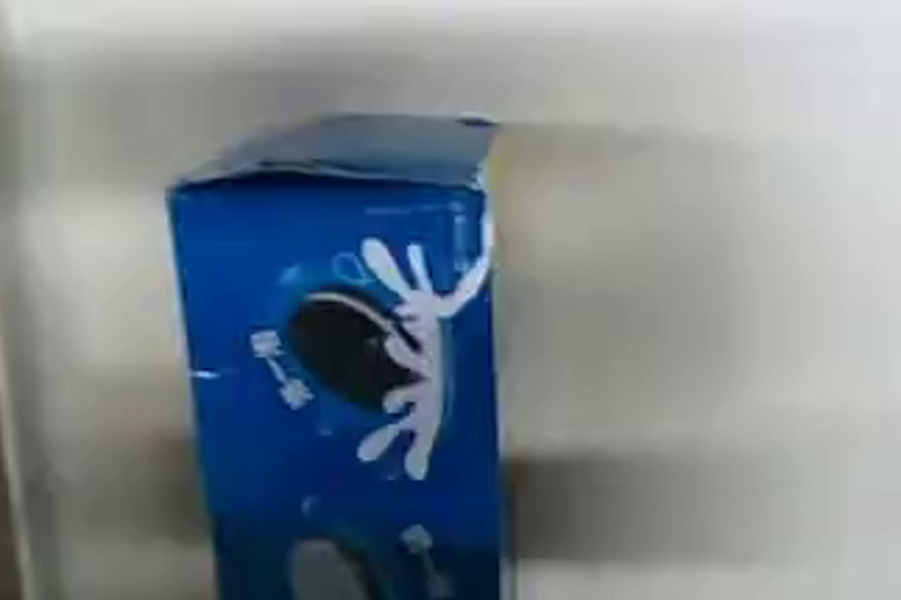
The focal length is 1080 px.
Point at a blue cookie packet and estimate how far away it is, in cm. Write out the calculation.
Position in the image: (358, 534)
Edges: (216, 555), (503, 545)
Apparent size = √((503 - 216)² + (555 - 545)²) = 287 px
Physical size ≈ 5.1 cm
Depth = focal length × physical size / apparent size = 1080 × 5.1 / 287 = 19.2 cm
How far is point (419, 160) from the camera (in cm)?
18.4
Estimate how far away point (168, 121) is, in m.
0.232
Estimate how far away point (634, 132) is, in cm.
22.0
